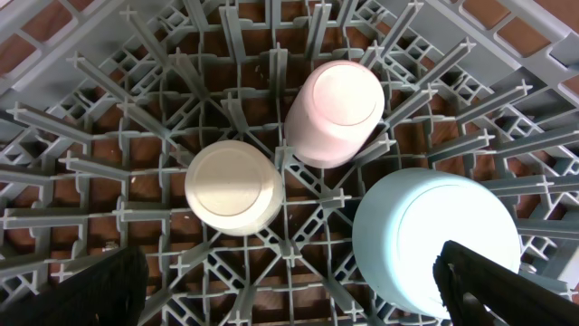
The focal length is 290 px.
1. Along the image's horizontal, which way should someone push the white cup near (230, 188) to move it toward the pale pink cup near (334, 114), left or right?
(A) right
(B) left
A
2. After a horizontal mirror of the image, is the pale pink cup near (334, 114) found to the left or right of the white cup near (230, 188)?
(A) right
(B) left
B
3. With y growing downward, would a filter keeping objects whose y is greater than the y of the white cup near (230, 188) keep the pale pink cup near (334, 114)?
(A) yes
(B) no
B
